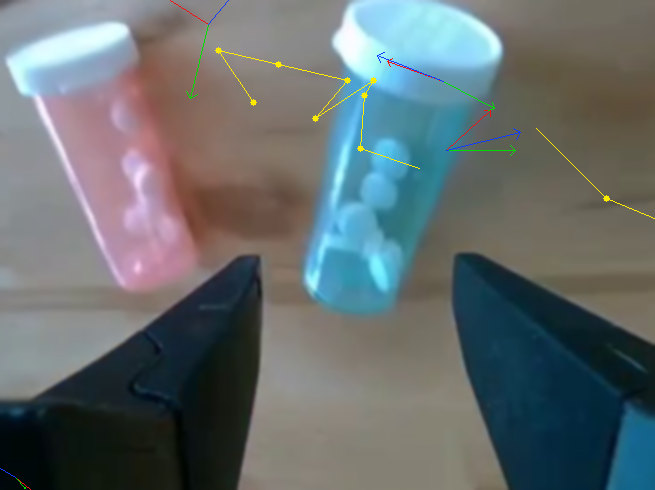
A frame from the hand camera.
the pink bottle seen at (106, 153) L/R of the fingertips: Left
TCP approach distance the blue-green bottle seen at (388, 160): 6 mm
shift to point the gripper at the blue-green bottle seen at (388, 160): 3 mm right, then 21 mm up
